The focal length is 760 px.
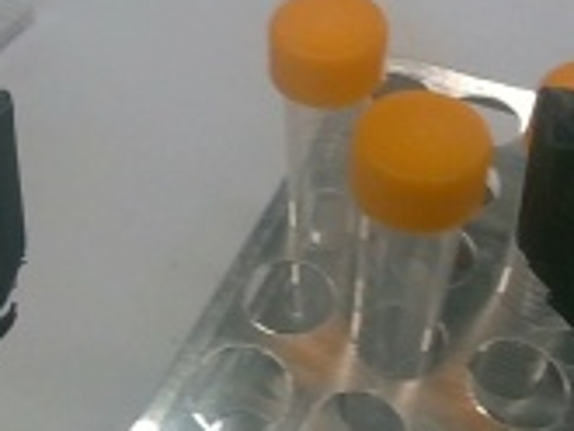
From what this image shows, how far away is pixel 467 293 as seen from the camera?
165 mm

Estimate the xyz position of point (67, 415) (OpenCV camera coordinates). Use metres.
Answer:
(-0.064, 0.058, 0.220)

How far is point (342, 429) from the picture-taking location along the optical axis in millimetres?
147

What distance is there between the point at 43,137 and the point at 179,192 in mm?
62

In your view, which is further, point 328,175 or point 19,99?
point 19,99

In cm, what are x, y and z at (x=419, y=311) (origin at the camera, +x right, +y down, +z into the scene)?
(2.4, 1.7, 14.4)

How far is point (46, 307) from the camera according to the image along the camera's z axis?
0.792ft

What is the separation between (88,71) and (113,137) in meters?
0.04

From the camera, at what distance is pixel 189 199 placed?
0.895 ft

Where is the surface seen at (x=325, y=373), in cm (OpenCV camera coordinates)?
(0.7, 3.1, 15.4)

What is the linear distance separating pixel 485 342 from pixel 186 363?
60 millimetres

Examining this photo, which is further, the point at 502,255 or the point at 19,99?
the point at 19,99

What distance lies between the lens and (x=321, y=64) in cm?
12.6

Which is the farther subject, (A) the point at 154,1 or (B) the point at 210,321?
(A) the point at 154,1

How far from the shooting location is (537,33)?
0.34 m

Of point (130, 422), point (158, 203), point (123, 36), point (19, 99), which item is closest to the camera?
point (130, 422)

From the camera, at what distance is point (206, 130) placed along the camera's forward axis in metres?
0.29

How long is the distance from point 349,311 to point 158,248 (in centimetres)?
11.3

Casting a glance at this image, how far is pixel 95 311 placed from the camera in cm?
24.2

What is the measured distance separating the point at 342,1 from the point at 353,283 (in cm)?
6.2

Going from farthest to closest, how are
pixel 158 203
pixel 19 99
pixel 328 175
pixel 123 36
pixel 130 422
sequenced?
pixel 123 36 → pixel 19 99 → pixel 158 203 → pixel 130 422 → pixel 328 175

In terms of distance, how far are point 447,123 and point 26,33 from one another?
26.5 cm

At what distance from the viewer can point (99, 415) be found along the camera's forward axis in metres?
0.22
